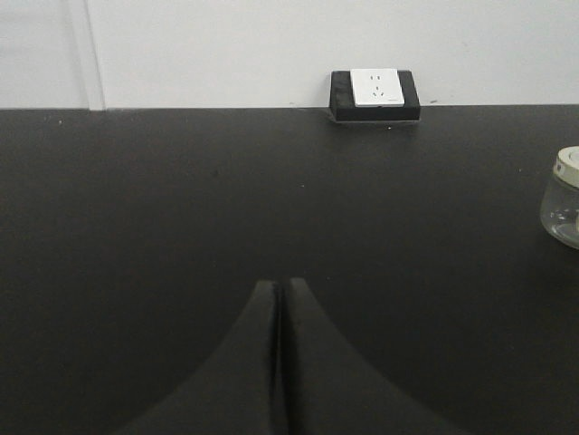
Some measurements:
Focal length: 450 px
* **range to the lid from gripper tips:** 391 mm
